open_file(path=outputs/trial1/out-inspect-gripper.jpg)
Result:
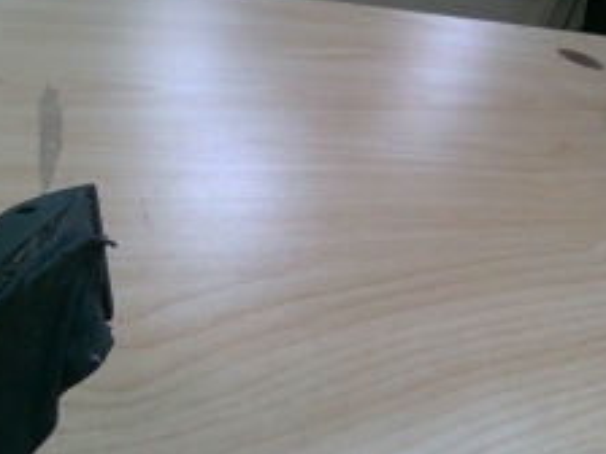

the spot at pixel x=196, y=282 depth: 20 centimeters
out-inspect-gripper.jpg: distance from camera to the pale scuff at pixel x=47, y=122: 26 centimeters
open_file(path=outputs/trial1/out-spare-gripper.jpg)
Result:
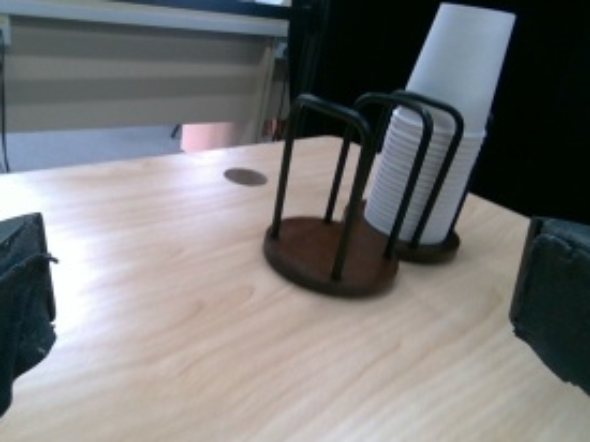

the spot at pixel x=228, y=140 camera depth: 212 centimeters
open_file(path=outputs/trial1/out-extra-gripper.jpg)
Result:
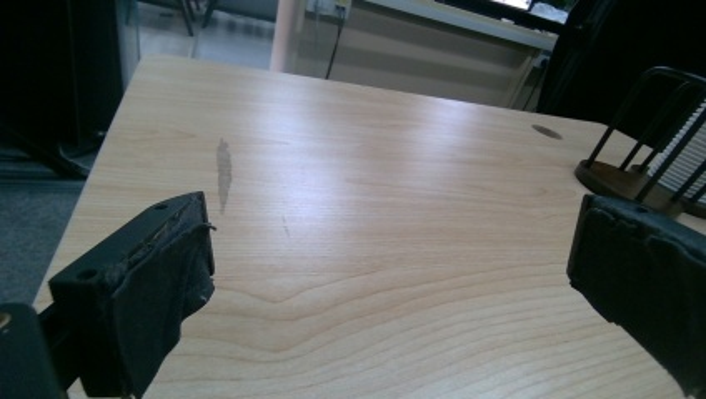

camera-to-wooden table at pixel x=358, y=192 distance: 26 centimeters
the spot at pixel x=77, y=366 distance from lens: 6 centimeters
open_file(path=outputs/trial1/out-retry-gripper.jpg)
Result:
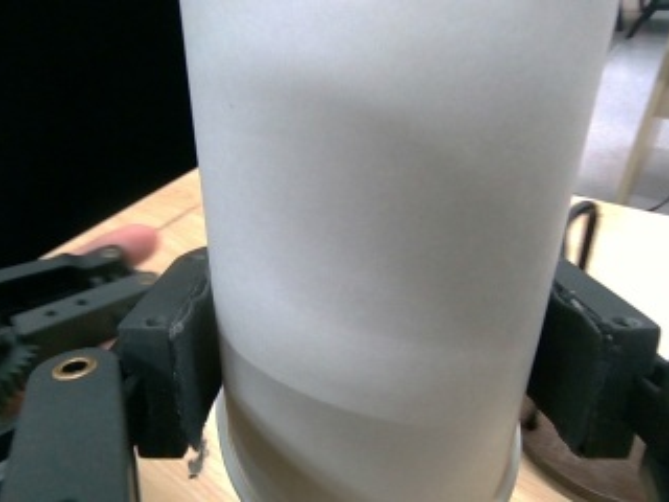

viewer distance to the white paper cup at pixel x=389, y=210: 5 centimeters
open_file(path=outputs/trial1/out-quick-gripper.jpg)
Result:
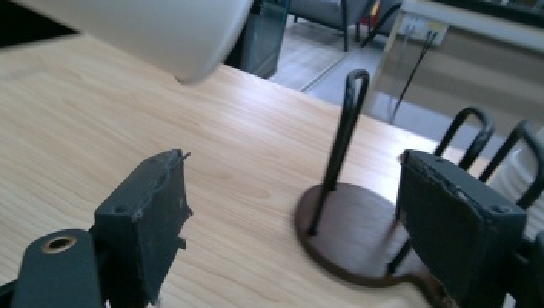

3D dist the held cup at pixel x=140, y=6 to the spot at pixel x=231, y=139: 26 centimeters
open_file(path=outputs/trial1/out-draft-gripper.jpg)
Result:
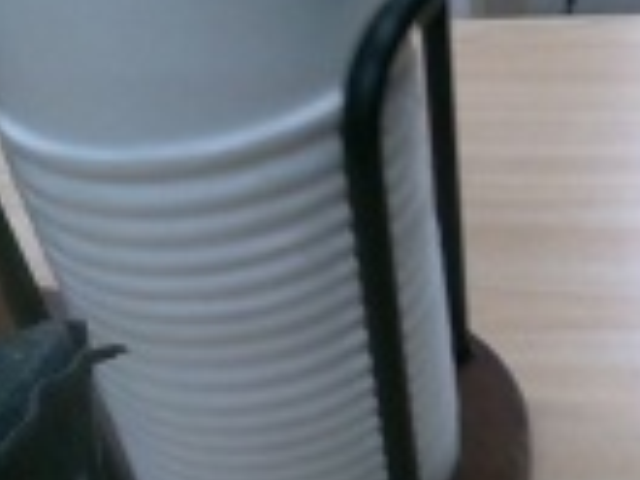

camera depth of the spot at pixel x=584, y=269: 30 centimeters
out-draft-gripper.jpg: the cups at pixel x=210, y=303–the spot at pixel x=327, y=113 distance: 4 centimeters
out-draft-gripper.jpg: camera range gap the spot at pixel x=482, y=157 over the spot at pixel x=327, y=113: 20 centimeters
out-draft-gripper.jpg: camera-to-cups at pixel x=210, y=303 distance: 18 centimeters
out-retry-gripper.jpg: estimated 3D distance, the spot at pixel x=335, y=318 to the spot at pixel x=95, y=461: 3 centimeters
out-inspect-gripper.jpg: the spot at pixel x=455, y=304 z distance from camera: 22 centimeters
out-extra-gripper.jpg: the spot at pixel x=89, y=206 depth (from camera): 18 centimeters
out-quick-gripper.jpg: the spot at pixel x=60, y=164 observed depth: 29 centimeters
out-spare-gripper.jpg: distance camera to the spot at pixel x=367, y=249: 39 centimeters
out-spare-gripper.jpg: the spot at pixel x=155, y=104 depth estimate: 164 centimeters
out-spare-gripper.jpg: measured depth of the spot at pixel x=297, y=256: 36 centimeters
